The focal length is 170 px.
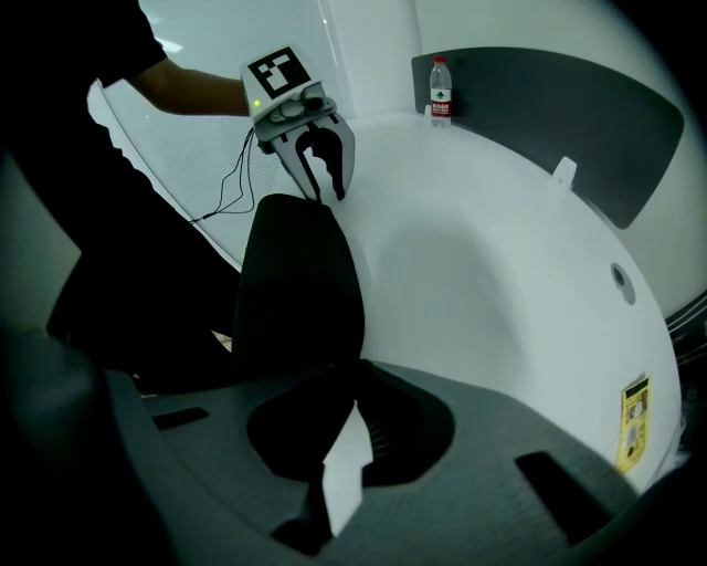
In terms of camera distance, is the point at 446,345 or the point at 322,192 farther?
the point at 322,192

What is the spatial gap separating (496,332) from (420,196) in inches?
7.23

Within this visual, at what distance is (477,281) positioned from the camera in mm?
126

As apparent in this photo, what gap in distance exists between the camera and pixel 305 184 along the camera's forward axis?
0.600 feet

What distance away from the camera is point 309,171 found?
0.590 feet

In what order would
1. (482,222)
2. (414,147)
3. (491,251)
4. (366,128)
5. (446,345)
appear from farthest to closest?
(366,128), (414,147), (482,222), (491,251), (446,345)

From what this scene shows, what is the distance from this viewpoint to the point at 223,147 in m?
0.603

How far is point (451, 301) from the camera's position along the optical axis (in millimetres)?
124

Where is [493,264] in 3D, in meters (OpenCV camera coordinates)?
(0.129, -0.013, 0.130)

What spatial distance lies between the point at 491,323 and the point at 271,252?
0.671 ft

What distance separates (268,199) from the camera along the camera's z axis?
0.181 meters

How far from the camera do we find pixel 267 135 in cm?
14.8

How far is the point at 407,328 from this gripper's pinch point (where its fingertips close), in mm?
50

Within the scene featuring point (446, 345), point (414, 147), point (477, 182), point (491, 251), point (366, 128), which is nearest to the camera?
point (446, 345)

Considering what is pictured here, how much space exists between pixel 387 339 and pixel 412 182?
225 mm

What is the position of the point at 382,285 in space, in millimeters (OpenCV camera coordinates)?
(24, 7, 145)

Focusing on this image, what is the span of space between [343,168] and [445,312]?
19.8 cm

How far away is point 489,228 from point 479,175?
5.44 inches

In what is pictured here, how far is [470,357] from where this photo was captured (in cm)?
9.8

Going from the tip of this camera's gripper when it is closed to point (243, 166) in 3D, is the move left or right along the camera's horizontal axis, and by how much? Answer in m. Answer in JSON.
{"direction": "left", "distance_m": 0.625}

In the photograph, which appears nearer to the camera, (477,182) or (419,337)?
(419,337)

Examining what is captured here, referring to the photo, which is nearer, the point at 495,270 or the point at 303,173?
the point at 495,270

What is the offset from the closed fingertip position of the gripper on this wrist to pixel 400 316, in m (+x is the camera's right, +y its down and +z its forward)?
(0.042, -0.022, 0.021)

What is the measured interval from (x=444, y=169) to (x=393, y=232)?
180mm

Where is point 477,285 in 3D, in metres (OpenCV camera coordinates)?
(0.105, 0.007, 0.124)

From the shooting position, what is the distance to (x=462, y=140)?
30.2 centimetres
